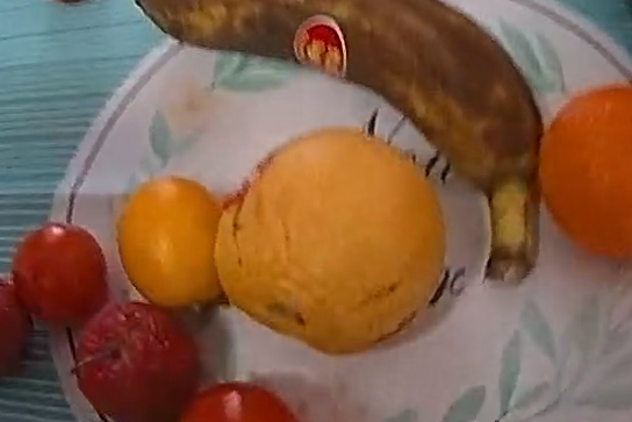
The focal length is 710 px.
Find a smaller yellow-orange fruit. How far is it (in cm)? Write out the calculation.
Position in the image: (167, 237)
Opposite edges: (169, 177), (169, 307)
Apparent span = 307 − 177 = 130 px
True span ≈ 3.5 cm
Depth = focal length × true span / apparent span = 710 × 3.5 / 130 = 19.1 cm
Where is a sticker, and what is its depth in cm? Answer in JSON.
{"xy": [320, 44], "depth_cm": 20.5}
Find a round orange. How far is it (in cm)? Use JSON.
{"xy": [626, 171], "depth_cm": 15.9}
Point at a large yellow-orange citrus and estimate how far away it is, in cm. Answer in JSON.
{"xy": [331, 240], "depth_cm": 15.2}
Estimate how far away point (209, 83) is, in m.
0.23
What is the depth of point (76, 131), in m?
0.24
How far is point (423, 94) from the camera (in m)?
0.19
